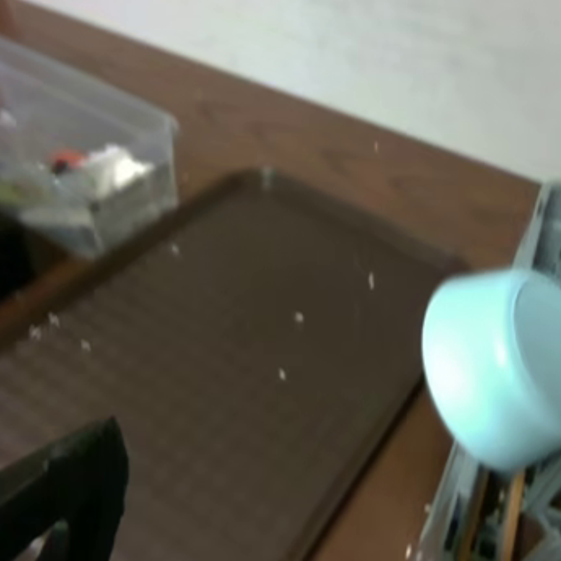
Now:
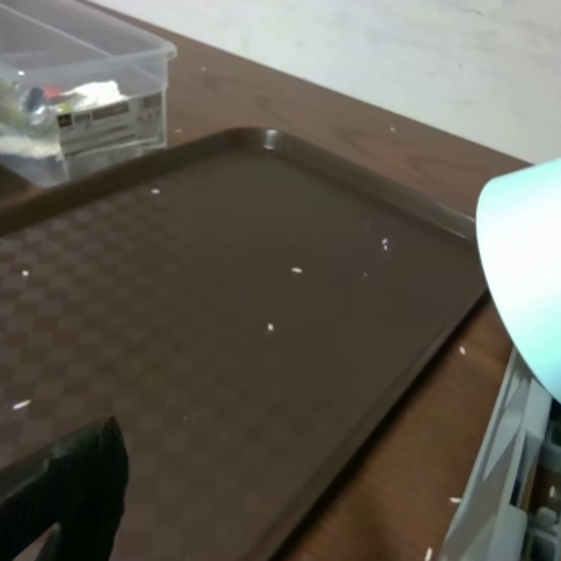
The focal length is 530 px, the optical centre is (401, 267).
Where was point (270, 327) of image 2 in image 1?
[280, 372]
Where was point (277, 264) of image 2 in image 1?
[281, 311]
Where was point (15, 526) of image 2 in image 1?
on the gripper
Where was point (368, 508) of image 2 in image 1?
[364, 520]
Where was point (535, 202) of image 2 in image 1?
[462, 327]
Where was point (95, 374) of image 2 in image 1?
[153, 431]
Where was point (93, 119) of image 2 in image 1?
[115, 199]
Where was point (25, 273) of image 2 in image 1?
[84, 346]
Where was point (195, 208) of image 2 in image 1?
[209, 262]
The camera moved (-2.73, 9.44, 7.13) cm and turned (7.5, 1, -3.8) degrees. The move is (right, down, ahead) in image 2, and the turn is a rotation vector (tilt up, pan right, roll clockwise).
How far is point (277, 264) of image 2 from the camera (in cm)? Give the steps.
Same point in image 1: (281, 311)
Lens distortion: small
With the camera's turn undone = (281, 311) rotated by (-7.5, -1, 3.8) degrees = (264, 374)
Shift in y = 374 - 264 = 110 px
Pixels from centre = 374 - 267 = 107 px
Depth = (focal length * move down - pixels from centre * move ahead) / shift = (530 * 9.44 - 107 * 7.13) / 110 = (5003.2 - 762.91) / 110 = 4240.29 / 110 = 38.5 cm
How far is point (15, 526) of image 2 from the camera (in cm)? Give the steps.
Same point in image 1: it moves with the camera, so can't triangulate
Estimated depth ~ 6.5 cm
